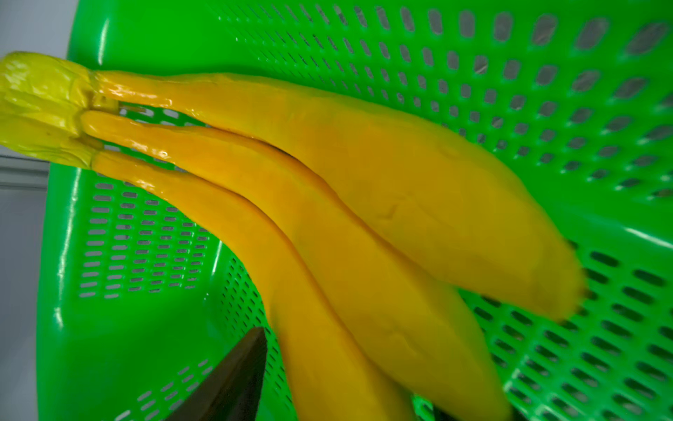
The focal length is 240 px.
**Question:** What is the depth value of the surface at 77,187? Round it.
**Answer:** 0.14 metres

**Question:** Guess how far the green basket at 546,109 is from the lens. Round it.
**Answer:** 0.08 metres

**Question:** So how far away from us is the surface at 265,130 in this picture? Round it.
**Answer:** 0.10 metres

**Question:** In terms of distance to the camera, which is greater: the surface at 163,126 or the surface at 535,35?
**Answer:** the surface at 163,126

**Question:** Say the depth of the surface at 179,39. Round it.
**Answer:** 0.14 metres

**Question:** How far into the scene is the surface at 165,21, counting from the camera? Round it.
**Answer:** 0.13 metres

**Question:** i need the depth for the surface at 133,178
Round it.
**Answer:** 0.13 metres

